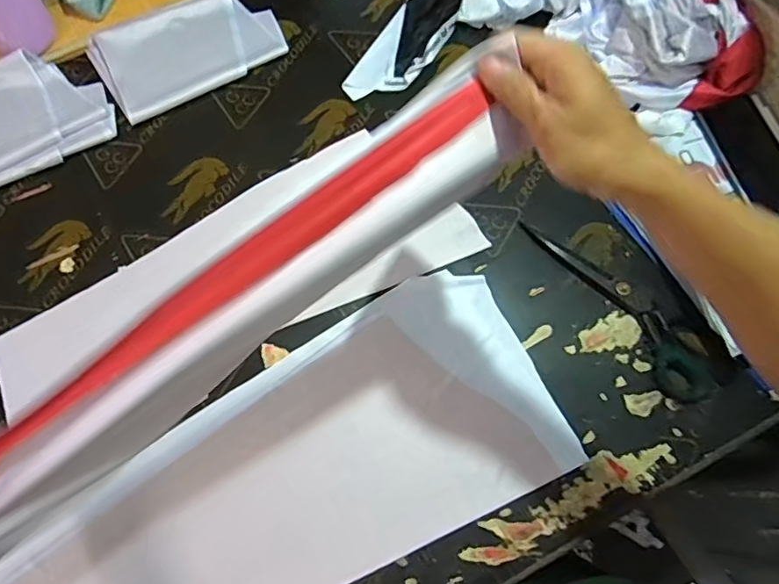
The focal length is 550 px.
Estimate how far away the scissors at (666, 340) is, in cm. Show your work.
Opposite edges: (525, 224), (681, 403)
Physical size across the line of sight: about 28.8 cm
Size in the image = sqrt((681 - 525)^2 + (403 - 224)^2) = 237 px
Distance = focal length * physical size / size in the image = 550 * 28.8 / 237 = 66.8 cm
